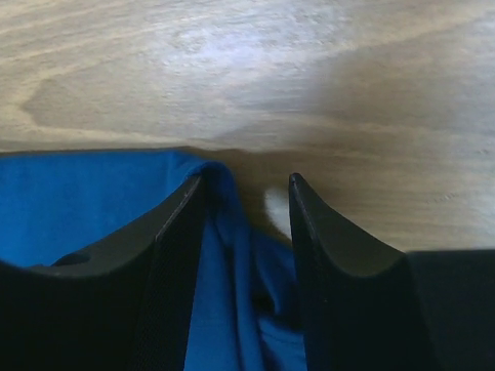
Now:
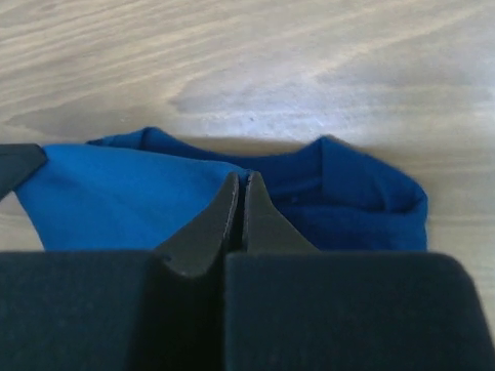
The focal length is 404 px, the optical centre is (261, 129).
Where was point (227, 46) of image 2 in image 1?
[90, 32]
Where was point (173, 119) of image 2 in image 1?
[30, 133]
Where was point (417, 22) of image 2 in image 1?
[387, 19]
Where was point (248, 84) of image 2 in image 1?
[127, 94]
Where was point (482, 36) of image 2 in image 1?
[492, 55]
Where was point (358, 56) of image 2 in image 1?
[289, 68]
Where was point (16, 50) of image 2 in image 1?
out of view
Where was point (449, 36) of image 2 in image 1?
[437, 49]
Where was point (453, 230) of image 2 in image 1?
hidden
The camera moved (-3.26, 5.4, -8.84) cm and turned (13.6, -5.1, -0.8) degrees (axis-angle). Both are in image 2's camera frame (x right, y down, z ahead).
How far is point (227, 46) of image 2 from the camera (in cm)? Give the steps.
In image 1: (90, 32)
Lens distortion: small
With the camera's turn undone = (90, 32) rotated by (-13.6, 5.1, 0.8) degrees = (136, 129)
Shift in x = 136 - 227 = -91 px
Pixels from centre = 136 - 261 = -125 px
Depth = (focal length × move right - pixels from centre × move ahead) / shift = (404 × (-3.26) - (-125) × (-8.84)) / (-91) = (-1317.04 - 1105) / (-91) = -2422.04 / (-91) = 26.6 cm
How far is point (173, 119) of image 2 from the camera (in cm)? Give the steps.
In image 1: (30, 133)
Lens distortion: small
With the camera's turn undone = (30, 133) rotated by (-13.6, 5.1, 0.8) degrees = (69, 226)
Shift in y = 226 - 119 = 107 px
Pixels from centre = 226 - 129 = 97 px
Depth = (focal length × move down - pixels from centre × move ahead) / shift = (404 × 5.4 - 97 × (-8.84)) / 107 = (2181.6 - (-857.48)) / 107 = 3039.08 / 107 = 28.4 cm
